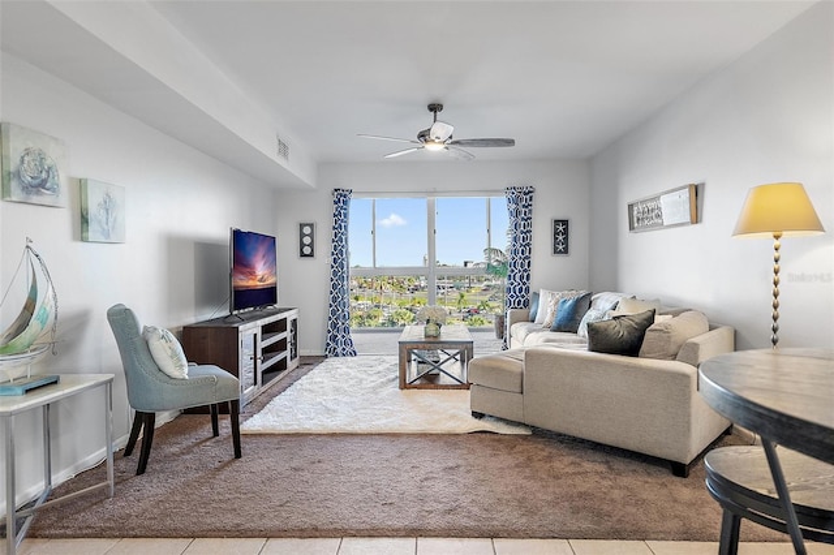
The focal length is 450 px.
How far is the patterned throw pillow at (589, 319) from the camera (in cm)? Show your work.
Endpoints: (580, 337), (608, 310)
Real span ≈ 37.7 cm
Apparent span = √((608 - 580)² + (337 - 310)²) = 39 px
Depth = focal length · real span / apparent span = 450 · 37.7 / 39 = 435.0 cm
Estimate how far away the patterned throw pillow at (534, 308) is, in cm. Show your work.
Endpoints: (536, 291), (531, 322)
Real span ≈ 38.1 cm
Apparent span = √((536 - 531)² + (322 - 291)²) = 31 px
Depth = focal length · real span / apparent span = 450 · 38.1 / 31 = 553.1 cm
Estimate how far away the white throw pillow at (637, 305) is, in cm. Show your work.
Endpoints: (616, 306), (660, 306)
Real span ≈ 36.5 cm
Apparent span = 660 - 616 = 44 px
Depth = focal length · real span / apparent span = 450 · 36.5 / 44 = 373.3 cm
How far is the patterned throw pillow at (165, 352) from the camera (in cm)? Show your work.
Endpoints: (155, 325), (178, 379)
Real span ≈ 34.4 cm
Apparent span = √((178 - 155)² + (379 - 325)²) = 59 px
Depth = focal length · real span / apparent span = 450 · 34.4 / 59 = 262.4 cm
